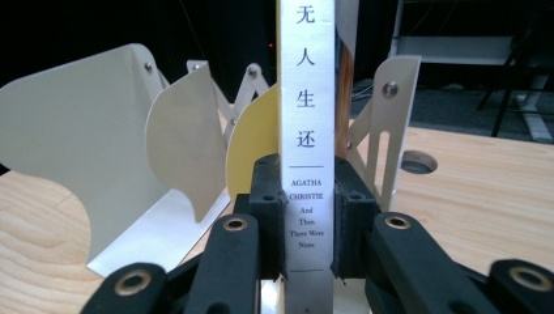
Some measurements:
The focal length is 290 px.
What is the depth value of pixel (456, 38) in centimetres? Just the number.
162.6
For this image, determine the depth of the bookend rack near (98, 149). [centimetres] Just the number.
26.4
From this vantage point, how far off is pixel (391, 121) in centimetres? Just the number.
19.5
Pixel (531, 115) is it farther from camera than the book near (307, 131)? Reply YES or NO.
YES
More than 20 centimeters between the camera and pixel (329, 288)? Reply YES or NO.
NO
